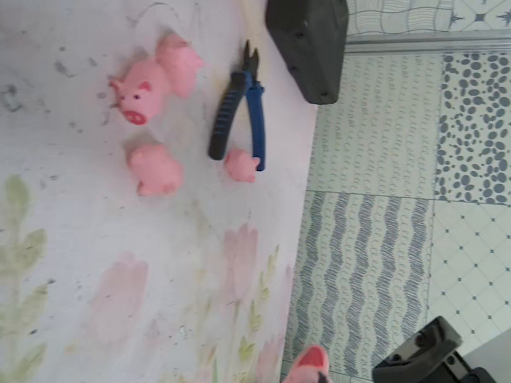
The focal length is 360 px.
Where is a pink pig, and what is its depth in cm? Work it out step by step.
Pixel: (155, 166)
Edge pixels: (136, 176), (178, 163)
Apparent size = sqrt((178 - 136)**2 + (176 - 163)**2) = 44 px
Actual size ~ 3.3 cm
Distance = focal length * actual size / apparent size = 360 * 3.3 / 44 = 27.0 cm
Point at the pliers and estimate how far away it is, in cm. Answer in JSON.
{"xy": [245, 85], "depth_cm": 41.9}
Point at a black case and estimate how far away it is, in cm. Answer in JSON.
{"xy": [306, 12], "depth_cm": 48.4}
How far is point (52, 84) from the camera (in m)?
0.22
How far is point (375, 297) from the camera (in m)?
0.76
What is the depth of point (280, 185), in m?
0.61
